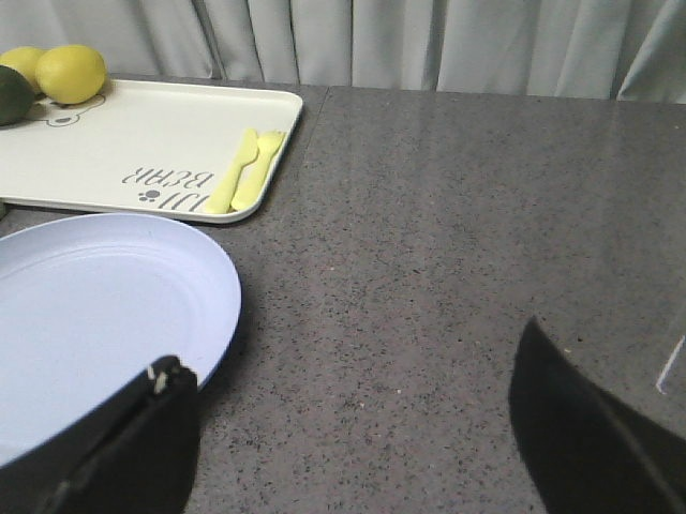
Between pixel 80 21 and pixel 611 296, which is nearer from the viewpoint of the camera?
pixel 611 296

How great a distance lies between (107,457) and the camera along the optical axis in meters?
0.078

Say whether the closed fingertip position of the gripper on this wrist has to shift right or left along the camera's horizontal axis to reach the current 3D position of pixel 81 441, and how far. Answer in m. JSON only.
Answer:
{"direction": "left", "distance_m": 0.042}

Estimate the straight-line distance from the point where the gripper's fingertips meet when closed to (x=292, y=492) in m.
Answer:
0.199

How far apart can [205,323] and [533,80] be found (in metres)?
0.521

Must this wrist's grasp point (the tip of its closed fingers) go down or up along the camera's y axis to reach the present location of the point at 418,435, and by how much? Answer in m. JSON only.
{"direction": "down", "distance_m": 0.080}

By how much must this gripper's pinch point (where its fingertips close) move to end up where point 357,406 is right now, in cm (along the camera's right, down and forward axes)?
(0.8, 6.8, 21.0)

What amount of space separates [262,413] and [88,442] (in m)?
0.254

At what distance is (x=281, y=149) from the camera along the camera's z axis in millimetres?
539

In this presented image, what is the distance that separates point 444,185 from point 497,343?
198mm

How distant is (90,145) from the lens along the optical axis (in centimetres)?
56.9

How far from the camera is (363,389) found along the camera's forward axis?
1.102 feet

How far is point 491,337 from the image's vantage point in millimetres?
369

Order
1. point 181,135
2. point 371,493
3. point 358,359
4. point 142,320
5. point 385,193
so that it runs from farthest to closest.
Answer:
point 181,135 → point 385,193 → point 142,320 → point 358,359 → point 371,493

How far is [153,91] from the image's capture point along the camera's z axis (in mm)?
671

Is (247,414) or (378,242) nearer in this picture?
(247,414)

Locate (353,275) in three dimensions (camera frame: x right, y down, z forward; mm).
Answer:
(11, 25, 417)

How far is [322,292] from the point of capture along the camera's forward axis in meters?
0.402

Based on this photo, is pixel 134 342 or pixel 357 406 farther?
pixel 134 342

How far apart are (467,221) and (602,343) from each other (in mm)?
154

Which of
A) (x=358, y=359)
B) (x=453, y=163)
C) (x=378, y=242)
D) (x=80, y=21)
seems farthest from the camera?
(x=80, y=21)

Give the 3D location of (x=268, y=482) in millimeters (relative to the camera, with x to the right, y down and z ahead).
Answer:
(-39, 130, 290)

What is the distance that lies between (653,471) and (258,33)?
2.269ft

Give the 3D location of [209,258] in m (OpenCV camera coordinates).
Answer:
(-0.098, 0.010, 0.397)

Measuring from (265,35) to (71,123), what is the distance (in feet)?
0.841

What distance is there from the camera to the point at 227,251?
0.441 meters

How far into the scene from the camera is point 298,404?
327 millimetres
